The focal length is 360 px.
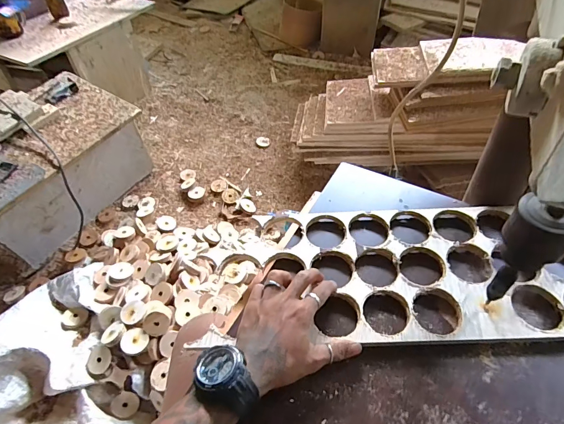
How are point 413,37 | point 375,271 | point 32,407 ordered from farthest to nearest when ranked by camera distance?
point 413,37
point 32,407
point 375,271

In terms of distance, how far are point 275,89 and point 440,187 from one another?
0.838 metres

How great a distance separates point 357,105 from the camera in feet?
3.598

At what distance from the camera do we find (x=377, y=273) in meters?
0.478

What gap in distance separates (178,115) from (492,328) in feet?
4.563

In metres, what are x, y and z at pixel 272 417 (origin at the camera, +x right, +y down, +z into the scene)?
(-0.009, 0.208, 0.366)

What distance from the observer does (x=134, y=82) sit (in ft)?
4.905

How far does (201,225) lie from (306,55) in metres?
1.073

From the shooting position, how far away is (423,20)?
161.5cm

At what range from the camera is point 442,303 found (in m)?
0.443

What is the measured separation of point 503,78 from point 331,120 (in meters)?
0.822

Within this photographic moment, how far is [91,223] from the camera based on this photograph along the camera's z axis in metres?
1.123

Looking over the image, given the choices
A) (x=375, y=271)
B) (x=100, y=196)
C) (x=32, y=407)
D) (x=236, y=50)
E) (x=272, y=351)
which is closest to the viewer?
(x=272, y=351)

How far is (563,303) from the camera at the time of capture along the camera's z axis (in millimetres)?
423

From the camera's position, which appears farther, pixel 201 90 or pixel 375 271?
pixel 201 90

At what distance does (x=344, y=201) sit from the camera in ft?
1.839

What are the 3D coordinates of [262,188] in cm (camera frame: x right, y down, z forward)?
(-6.4, -7.7, 120.5)

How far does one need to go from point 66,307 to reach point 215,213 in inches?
18.39

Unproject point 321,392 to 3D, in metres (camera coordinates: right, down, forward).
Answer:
(0.042, 0.192, 0.384)

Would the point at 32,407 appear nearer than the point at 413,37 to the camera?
Yes

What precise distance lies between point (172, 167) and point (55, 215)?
0.401 metres

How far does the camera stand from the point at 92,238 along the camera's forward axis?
3.632 feet

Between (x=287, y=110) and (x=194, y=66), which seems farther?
(x=194, y=66)
